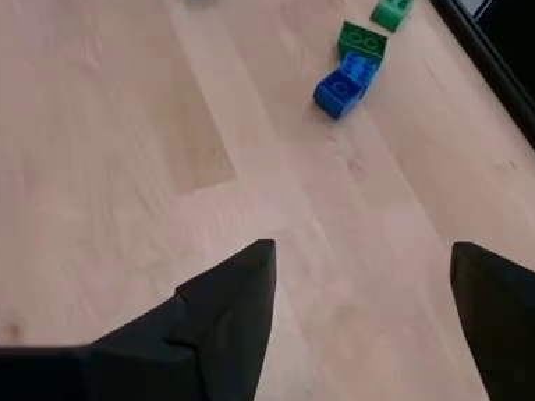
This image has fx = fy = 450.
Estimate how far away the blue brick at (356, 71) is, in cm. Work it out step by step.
Physical size: about 3.1 cm
Edge pixels: (342, 64), (372, 79)
Size in pixels = sqrt((372 - 342)^2 + (79 - 64)^2) = 34 px
Distance from the camera = focal length * physical size / size in pixels = 450 * 3.1 / 34 = 41.0 cm
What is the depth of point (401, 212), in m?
0.381
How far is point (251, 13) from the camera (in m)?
0.445
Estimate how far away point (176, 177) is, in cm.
34.1
